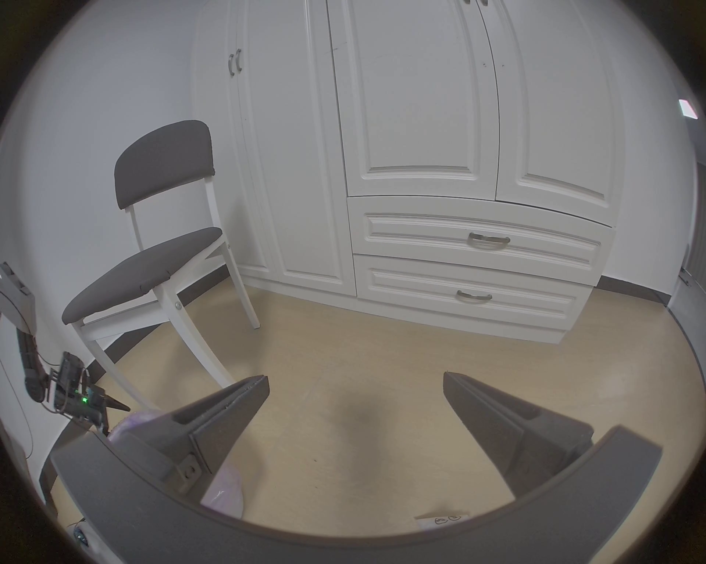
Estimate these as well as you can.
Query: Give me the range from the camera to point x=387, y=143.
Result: 414 mm.
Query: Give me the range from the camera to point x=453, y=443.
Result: 324 mm.
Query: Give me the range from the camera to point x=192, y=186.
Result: 835 mm.
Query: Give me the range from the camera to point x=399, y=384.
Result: 486 mm.
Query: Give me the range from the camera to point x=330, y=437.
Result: 376 mm.
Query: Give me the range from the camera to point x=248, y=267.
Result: 929 mm.
